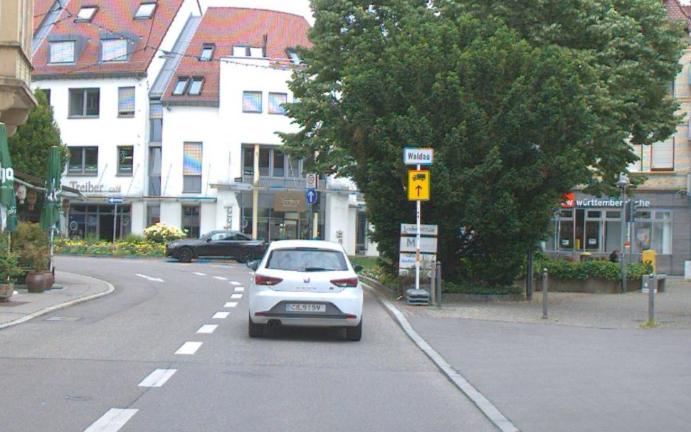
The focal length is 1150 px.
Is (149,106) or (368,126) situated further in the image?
(149,106)

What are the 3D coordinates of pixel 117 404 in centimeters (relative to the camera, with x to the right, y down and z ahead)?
(-210, 166, 1048)

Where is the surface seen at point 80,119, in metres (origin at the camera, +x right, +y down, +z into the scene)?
(-15.50, -5.40, 66.44)

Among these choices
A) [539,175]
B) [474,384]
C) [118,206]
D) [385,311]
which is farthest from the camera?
[118,206]

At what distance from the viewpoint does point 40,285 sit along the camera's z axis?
87.0 feet

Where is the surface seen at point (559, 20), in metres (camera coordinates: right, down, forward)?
(7.53, -6.53, 41.14)

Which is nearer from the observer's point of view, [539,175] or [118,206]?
[539,175]

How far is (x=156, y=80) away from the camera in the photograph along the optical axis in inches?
2610

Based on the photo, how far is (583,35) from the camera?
4090cm

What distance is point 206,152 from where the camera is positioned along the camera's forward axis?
64.3m

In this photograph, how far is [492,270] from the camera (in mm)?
26562

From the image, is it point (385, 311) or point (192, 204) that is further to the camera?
point (192, 204)

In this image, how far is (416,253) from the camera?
86.0 ft

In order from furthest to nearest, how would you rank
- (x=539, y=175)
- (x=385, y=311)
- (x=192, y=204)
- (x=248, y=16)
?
(x=248, y=16) > (x=192, y=204) > (x=539, y=175) > (x=385, y=311)

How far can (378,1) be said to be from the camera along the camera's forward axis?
41696mm

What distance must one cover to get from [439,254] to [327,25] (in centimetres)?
1658

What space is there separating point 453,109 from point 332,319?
915 cm

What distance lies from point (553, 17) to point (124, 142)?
32265mm

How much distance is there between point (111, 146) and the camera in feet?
215

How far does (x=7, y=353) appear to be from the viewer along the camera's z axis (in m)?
14.5

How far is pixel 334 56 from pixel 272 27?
1129 inches

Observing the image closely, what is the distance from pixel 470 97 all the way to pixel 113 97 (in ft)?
142

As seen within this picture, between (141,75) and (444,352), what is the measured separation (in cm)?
5167
